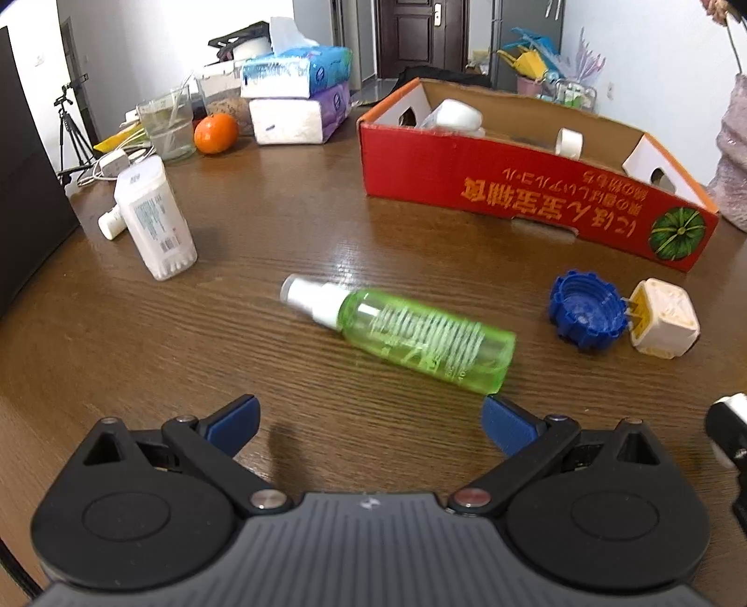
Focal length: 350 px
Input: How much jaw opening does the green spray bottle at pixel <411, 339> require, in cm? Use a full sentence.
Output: The green spray bottle at pixel <411, 339> measures 3.3 centimeters across.
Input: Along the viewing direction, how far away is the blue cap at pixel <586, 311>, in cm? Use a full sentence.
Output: The camera is separated from the blue cap at pixel <586, 311> by 19.1 centimeters.
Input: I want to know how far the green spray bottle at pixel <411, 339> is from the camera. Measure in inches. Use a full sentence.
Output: The green spray bottle at pixel <411, 339> has a depth from the camera of 6.6 inches.
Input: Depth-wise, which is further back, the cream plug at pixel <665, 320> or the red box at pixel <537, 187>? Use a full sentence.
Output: Between the red box at pixel <537, 187> and the cream plug at pixel <665, 320>, the one that lies farther from the camera is the red box.
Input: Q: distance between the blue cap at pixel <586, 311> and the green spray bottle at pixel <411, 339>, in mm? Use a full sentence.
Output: The blue cap at pixel <586, 311> and the green spray bottle at pixel <411, 339> sit about 120 millimeters from each other.
